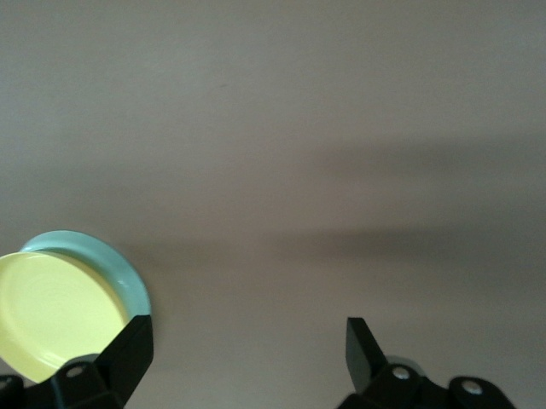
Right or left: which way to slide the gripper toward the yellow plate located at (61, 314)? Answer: Left
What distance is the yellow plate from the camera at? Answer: Approximately 37.7 cm
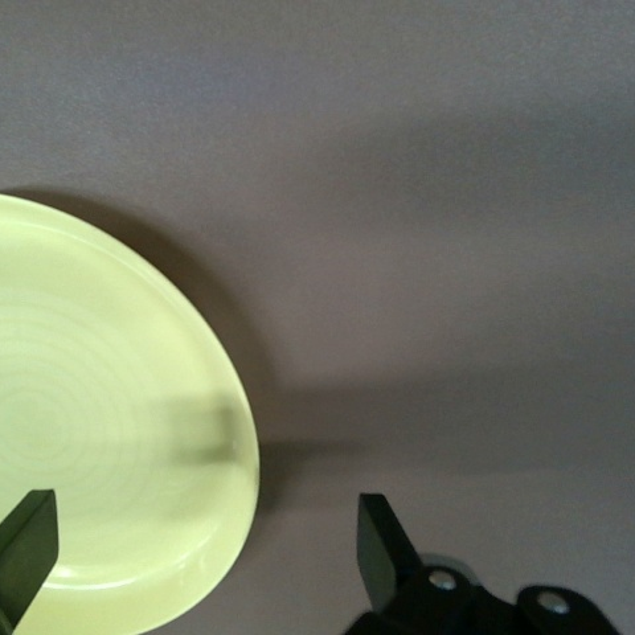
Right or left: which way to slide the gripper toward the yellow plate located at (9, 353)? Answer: Left
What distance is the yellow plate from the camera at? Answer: Approximately 18.9 cm
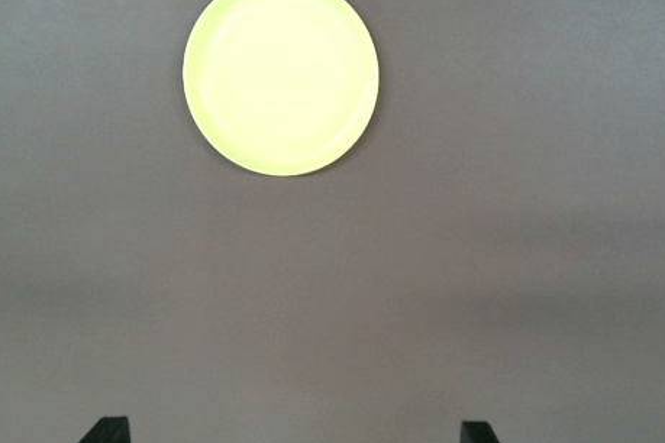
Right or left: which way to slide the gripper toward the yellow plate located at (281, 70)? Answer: Left
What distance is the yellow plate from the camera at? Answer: Approximately 54.4 cm
